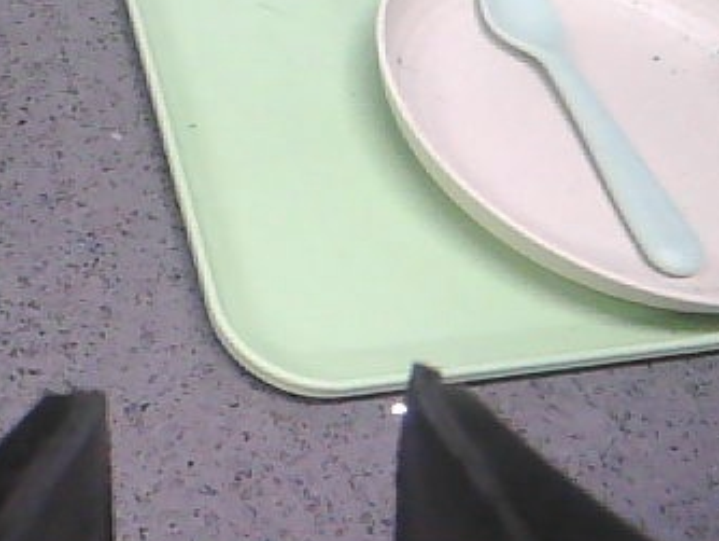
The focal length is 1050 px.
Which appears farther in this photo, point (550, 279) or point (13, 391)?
point (550, 279)

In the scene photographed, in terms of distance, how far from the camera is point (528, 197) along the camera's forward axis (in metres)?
0.393

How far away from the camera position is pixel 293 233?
356 mm

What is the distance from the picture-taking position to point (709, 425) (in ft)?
1.180

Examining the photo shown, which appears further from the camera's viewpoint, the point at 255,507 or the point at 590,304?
the point at 590,304

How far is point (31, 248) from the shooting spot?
1.060 ft

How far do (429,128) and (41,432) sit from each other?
0.312 m

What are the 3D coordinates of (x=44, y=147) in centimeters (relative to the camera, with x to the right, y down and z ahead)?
(-10.7, -4.1, 34.9)

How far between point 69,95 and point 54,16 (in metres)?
0.043

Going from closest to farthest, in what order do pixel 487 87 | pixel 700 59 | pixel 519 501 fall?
pixel 519 501
pixel 487 87
pixel 700 59

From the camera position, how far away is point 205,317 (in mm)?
326

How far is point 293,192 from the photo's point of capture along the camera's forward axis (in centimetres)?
36.7

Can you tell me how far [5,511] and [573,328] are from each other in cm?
29.6

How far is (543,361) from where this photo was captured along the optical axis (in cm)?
33.7

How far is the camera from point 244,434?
1.007 ft

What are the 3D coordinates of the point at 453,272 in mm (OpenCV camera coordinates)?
(32, 1, 365)

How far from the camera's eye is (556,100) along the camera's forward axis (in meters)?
0.431

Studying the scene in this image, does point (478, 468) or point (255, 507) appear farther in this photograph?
point (255, 507)

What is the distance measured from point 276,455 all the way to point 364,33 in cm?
19.7

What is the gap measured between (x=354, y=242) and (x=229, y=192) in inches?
1.81

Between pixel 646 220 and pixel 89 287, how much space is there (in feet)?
0.657

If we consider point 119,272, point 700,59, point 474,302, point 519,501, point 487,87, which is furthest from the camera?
point 700,59

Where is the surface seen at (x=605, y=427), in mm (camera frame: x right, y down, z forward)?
(77, 49, 347)
